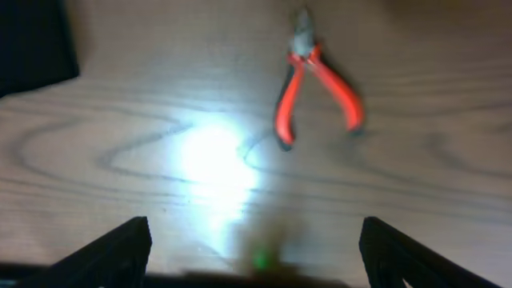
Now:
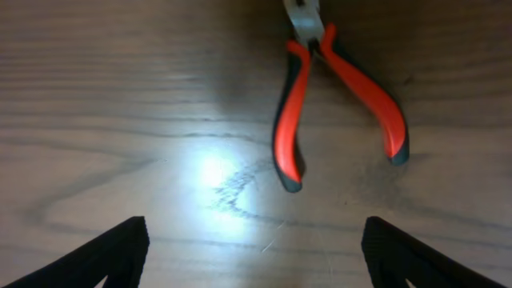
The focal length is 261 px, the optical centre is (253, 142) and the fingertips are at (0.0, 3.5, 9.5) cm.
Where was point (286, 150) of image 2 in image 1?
[284, 123]
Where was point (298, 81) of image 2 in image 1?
[294, 79]
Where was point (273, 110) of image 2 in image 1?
[276, 97]
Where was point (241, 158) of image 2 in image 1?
[251, 128]
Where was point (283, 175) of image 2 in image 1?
[281, 140]
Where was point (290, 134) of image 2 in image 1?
[287, 113]
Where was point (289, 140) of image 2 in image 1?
[286, 117]
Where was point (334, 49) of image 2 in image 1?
[320, 59]
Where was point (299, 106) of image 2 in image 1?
[293, 96]
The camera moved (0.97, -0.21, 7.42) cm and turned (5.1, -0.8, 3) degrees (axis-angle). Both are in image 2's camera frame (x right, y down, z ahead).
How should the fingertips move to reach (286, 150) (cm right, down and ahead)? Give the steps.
Match in image 1: (284, 123)
Lens distortion: small
Without the rotation = (284, 123) rotated by (-5.1, 0.8, -3) degrees = (287, 145)
Shift in y = 145 − 150 = -5 px, too small to triangulate
Depth ≈ 13.8 cm
Right of the camera = (x − centre x) × depth ÷ focal length = (286 − 253) × 13.8 ÷ 261 = 1.7 cm
Down from the camera = (y − centre y) × depth ÷ focal length = (150 − 142) × 13.8 ÷ 261 = 0.4 cm
From the fingertips = (right, down, depth) − fingertips = (1.7, 0.4, 13.8) − (0.0, 3.5, 9.5) = (1.7, -3.1, 4.3) cm
Would the fingertips close on that exact spot? no
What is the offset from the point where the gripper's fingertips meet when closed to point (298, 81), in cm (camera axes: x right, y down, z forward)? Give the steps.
Match in image 1: (294, 79)
Lens distortion: small
Without the rotation = (294, 79) rotated by (-5.1, 0.8, -3) degrees = (294, 101)
Shift in y = 101 − 81 = 20 px
Pixels from centre = 101 − 142 = -41 px
Depth = (focal length × move down − pixels from centre × move ahead) ÷ shift = (261 × (-0.21) − (-41) × 7.42) ÷ 20 = (-54.81 − (-304.22)) ÷ 20 = 249.41 ÷ 20 = 12.5 cm
Right of the camera = (x − centre x) × depth ÷ focal length = (298 − 253) × 12.5 ÷ 261 = 2.2 cm
Down from the camera = (y − centre y) × depth ÷ focal length = (81 − 142) × 12.5 ÷ 261 = -2.9 cm
From the fingertips = (right, down, depth) − fingertips = (2.2, -2.9, 12.5) − (0.0, 3.5, 9.5) = (2.2, -6.4, 3.0) cm
Would the fingertips close on that exact spot? no
